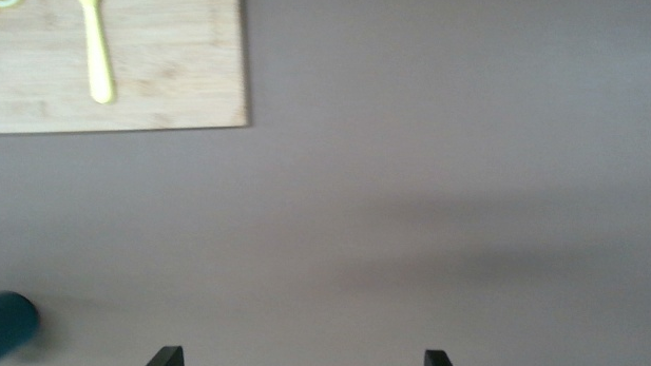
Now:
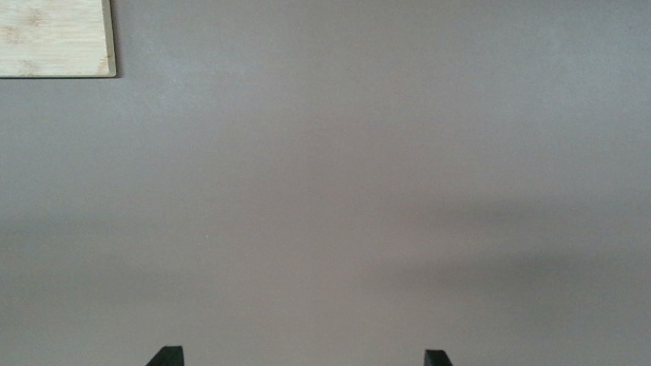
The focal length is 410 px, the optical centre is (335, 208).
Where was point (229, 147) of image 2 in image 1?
[364, 195]
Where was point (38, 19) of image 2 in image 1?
[173, 71]
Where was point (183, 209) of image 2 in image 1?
[313, 260]
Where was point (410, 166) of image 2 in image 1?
[553, 210]
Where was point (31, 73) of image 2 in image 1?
[162, 125]
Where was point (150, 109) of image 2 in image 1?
[282, 158]
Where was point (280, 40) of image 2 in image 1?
[421, 85]
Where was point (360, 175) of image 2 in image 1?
[500, 221]
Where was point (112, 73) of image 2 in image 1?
[245, 122]
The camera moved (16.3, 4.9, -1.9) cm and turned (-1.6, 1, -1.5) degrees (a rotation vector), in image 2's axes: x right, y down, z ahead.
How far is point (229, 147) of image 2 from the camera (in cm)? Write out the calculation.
In image 1: (364, 195)
Lens distortion: small
Without the rotation = (364, 195) rotated by (1.6, -1, 1.5) degrees = (357, 184)
Shift in x = 357 - 229 = 128 px
Pixels from centre = 357 - 335 = 22 px
Depth = (focal length · move right - pixels from centre · move ahead) / shift = (410 · 16.3 - 22 · (-1.9)) / 128 = (6683 - (-41.8)) / 128 = 6724.8 / 128 = 52.5 cm
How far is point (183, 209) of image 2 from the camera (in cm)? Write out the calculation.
In image 1: (313, 260)
Lens distortion: small
Without the rotation = (313, 260) rotated by (1.6, -1, 1.5) degrees = (305, 248)
Shift in x = 305 - 183 = 122 px
Pixels from centre = 305 - 335 = -30 px
Depth = (focal length · move right - pixels from centre · move ahead) / shift = (410 · 16.3 - (-30) · (-1.9)) / 122 = (6683 - 57) / 122 = 6626 / 122 = 54.3 cm
